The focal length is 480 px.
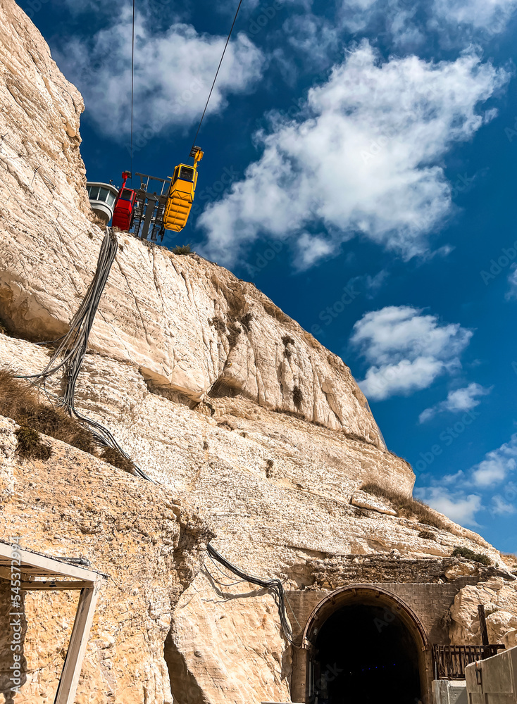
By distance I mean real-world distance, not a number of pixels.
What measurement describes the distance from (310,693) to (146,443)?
31.3 ft

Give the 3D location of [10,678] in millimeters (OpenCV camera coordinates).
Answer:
(-2988, 3928, 5820)

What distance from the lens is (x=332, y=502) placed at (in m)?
19.6

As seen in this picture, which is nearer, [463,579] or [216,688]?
[216,688]

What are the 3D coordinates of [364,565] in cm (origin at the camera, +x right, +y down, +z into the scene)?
(357, 720, 1630)

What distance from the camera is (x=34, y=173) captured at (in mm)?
16625

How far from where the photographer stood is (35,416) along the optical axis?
32.5 ft

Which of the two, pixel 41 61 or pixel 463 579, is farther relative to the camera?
pixel 41 61

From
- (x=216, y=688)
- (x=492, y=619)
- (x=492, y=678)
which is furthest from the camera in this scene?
(x=492, y=619)

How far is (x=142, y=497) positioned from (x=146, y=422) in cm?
856

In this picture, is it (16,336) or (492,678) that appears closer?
(492,678)

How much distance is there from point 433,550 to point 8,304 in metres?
16.9

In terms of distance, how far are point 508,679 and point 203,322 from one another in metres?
20.6

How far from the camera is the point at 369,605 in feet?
57.9

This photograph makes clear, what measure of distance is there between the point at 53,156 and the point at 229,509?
48.3 ft

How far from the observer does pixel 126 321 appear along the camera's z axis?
17984 millimetres

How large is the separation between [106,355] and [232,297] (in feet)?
47.9

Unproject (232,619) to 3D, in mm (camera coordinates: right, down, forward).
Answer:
(-734, 7649, 13805)

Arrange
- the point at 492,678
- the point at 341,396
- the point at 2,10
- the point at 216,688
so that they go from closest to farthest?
the point at 492,678 < the point at 216,688 < the point at 2,10 < the point at 341,396

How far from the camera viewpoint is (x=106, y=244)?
61.5 feet

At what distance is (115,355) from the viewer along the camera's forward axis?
16797 millimetres

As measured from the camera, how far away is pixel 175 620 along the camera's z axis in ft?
40.3

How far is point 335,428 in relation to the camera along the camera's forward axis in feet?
96.3
